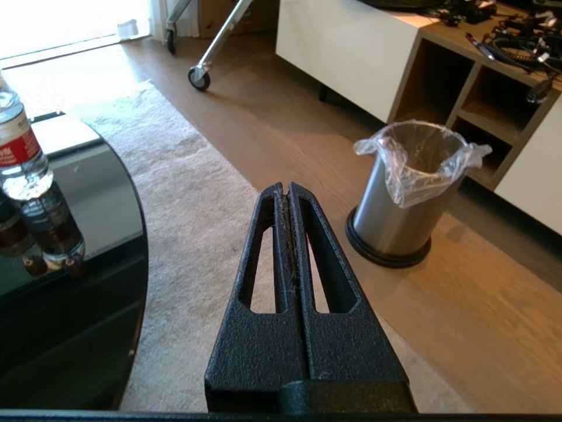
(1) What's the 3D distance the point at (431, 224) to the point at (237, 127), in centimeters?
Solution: I'd say 77.4 centimeters.
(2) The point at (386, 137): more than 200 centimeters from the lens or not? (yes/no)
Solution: no
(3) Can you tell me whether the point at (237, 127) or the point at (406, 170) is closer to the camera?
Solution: The point at (406, 170).
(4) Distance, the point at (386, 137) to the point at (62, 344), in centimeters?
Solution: Roughly 76.2 centimeters.
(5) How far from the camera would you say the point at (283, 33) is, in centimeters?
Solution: 151.9 centimeters or so.
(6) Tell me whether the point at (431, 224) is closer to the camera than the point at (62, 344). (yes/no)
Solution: no
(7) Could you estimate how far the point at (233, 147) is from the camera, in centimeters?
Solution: About 132.6 centimeters.
